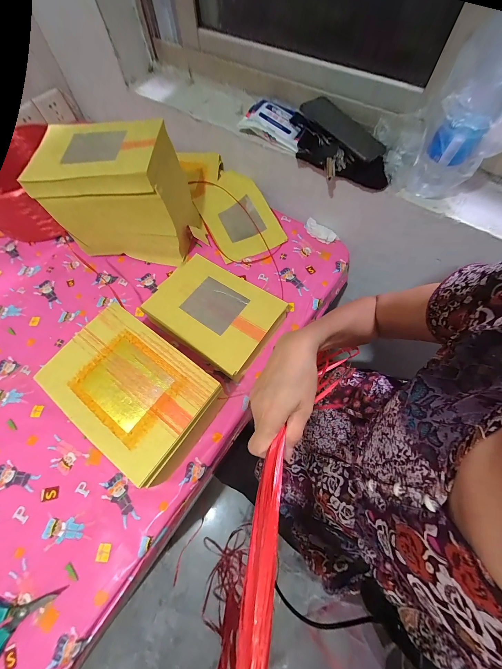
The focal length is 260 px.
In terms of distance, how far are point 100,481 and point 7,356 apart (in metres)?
0.32

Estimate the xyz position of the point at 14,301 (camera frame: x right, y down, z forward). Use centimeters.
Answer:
(-51.1, -7.2, 55.3)

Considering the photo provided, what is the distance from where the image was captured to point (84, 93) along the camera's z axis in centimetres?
78.2

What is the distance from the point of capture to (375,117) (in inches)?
18.86

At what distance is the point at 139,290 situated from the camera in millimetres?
562

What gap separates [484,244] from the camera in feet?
1.42

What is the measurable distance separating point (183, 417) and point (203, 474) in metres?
0.13

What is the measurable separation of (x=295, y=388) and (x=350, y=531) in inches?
11.97

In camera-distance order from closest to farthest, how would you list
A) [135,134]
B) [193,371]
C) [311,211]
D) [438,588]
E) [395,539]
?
[438,588] → [395,539] → [193,371] → [135,134] → [311,211]

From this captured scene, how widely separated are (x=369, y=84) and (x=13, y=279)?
2.731 feet

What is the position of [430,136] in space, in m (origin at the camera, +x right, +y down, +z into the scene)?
(0.280, -0.309, 0.399)

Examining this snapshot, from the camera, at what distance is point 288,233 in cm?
60.5

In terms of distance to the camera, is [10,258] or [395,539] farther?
[10,258]

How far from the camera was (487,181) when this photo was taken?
43.9 cm

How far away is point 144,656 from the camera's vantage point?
0.84 metres

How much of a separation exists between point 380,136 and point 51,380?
2.298ft

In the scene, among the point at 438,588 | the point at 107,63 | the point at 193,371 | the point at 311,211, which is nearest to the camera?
the point at 438,588

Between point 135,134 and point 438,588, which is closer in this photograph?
point 438,588

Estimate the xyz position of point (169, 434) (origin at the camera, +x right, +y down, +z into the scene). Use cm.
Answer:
(-10.8, 13.3, 34.0)

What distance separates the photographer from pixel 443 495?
211 millimetres

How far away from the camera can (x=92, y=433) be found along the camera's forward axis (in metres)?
0.34

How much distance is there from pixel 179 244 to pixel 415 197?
46.1 centimetres

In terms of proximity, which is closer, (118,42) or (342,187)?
(342,187)
